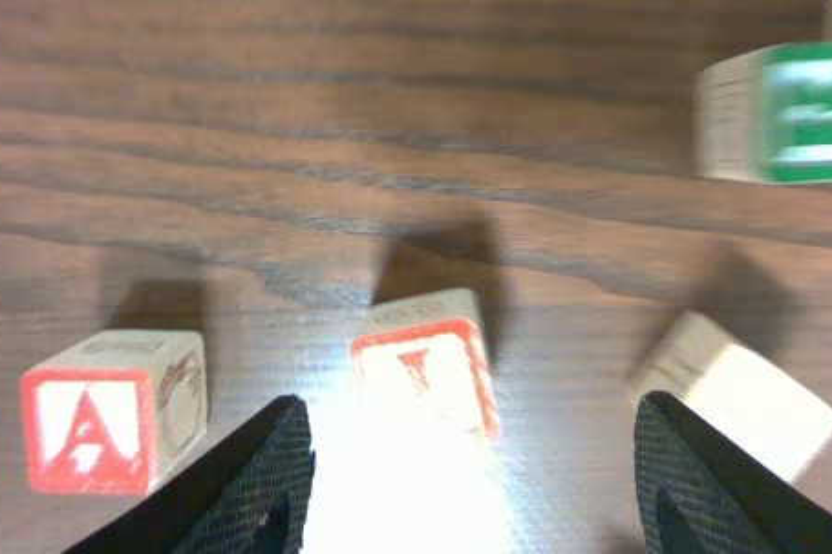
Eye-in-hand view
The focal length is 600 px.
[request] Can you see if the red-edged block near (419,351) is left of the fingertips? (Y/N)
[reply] Y
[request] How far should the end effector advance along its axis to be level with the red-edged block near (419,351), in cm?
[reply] 4.0 cm
